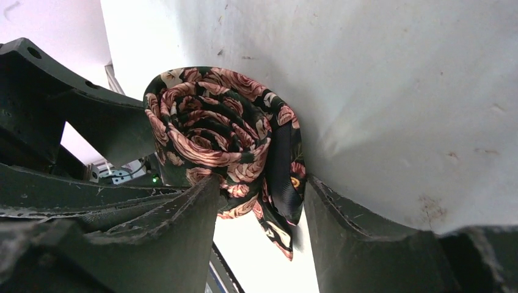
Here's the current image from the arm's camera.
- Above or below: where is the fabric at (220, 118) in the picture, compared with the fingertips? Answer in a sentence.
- In the picture, the fabric at (220, 118) is above the fingertips.
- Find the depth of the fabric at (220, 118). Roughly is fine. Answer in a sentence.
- The distance between the camera and the fabric comes out to 17 cm.
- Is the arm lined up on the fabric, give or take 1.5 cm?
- no
